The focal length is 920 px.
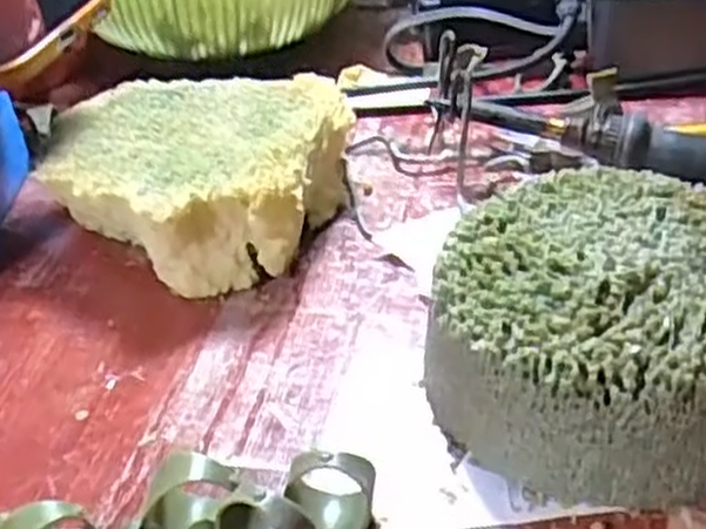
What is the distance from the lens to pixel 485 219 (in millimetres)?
282

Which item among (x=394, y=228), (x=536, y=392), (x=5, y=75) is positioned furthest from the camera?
(x=394, y=228)

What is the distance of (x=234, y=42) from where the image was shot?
0.456 metres

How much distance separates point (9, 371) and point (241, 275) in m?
0.086

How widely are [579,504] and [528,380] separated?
0.130 ft

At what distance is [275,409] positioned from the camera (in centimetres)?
29.4

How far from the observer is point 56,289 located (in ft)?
1.183

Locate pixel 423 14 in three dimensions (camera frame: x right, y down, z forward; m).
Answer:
(0.034, -0.122, 0.447)

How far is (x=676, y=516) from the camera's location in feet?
0.793

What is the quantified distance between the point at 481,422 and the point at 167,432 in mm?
101

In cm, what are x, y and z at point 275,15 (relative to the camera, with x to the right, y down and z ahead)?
(-3.8, -12.2, 45.2)

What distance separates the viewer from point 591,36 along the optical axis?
43.0 cm

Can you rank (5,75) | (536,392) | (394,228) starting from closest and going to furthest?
1. (536,392)
2. (5,75)
3. (394,228)

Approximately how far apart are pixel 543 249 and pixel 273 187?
10.4 centimetres

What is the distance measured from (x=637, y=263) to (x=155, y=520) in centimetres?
14.9

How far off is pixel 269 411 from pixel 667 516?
0.403ft

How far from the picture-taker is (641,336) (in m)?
0.236

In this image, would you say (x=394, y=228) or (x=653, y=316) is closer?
(x=653, y=316)

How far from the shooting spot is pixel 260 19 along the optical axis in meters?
0.450

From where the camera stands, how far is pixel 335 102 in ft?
1.201

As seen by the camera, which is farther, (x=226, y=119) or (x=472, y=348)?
(x=226, y=119)

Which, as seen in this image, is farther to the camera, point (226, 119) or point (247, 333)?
point (226, 119)

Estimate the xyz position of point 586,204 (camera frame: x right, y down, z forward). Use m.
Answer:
(0.072, -0.019, 0.282)
